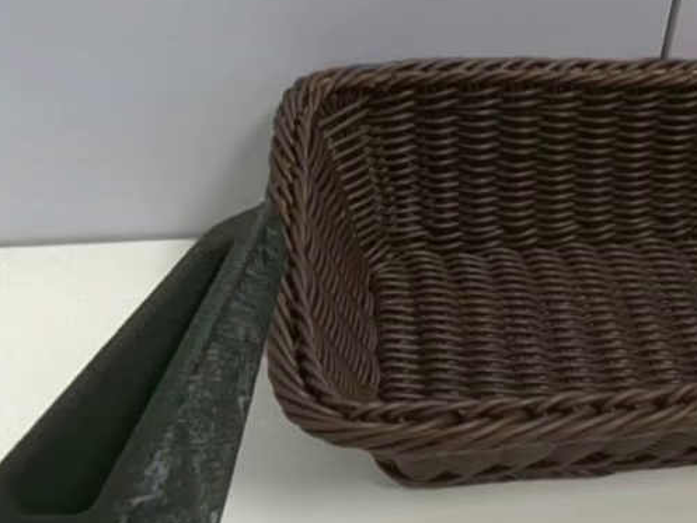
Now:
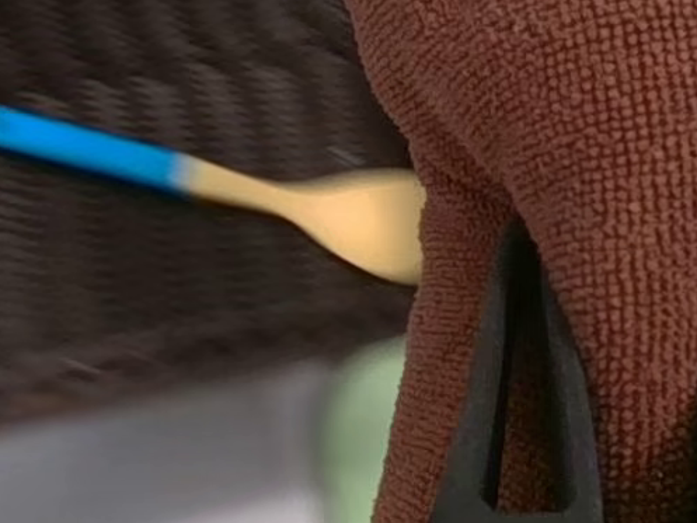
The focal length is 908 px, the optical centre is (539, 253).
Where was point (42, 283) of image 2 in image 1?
[561, 378]
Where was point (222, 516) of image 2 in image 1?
out of view
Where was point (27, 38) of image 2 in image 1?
[550, 204]
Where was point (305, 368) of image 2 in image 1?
out of view
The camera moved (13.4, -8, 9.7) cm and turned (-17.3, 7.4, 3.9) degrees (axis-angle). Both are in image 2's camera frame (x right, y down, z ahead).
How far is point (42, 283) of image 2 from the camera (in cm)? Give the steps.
In image 1: (561, 378)
Lens distortion: small
With the camera's turn undone = (561, 378) rotated by (17.3, -7.4, -3.9) degrees = (441, 104)
Shift in x = 441 - 42 = 399 px
Pixels from centre = 441 - 539 = -98 px
Depth = (focal length * move right - pixels from centre * move ahead) / shift = (908 * 13.4 - (-98) * 9.7) / 399 = (12167.2 - (-950.6)) / 399 = 13117.8 / 399 = 32.9 cm
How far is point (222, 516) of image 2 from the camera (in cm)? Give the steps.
In image 1: out of view, so can't triangulate
Depth: about 30.6 cm
